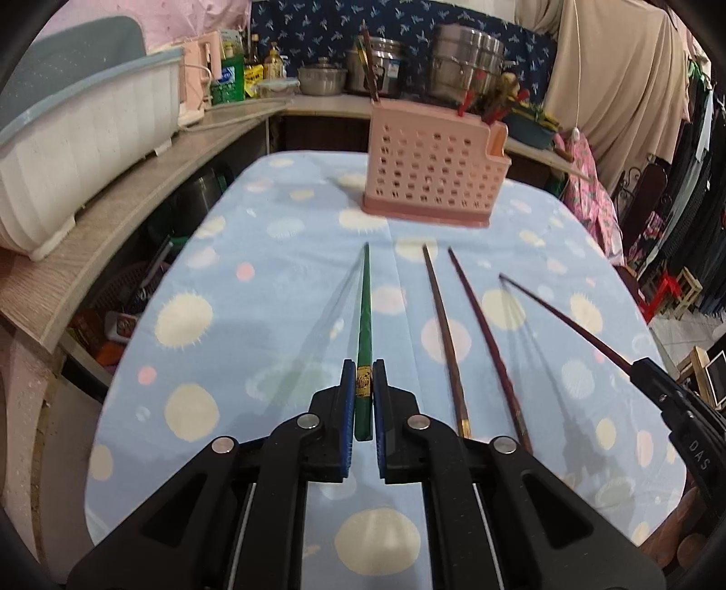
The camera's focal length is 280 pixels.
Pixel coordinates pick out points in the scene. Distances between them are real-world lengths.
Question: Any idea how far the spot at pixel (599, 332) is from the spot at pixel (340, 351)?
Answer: About 314 millimetres.

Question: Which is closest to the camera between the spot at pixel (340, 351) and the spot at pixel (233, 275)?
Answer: The spot at pixel (340, 351).

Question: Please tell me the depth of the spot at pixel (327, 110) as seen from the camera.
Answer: About 655 millimetres.

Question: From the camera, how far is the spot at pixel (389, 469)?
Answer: About 63 millimetres.

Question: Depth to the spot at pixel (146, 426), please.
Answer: About 150 millimetres.

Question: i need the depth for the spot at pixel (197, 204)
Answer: About 548 millimetres.

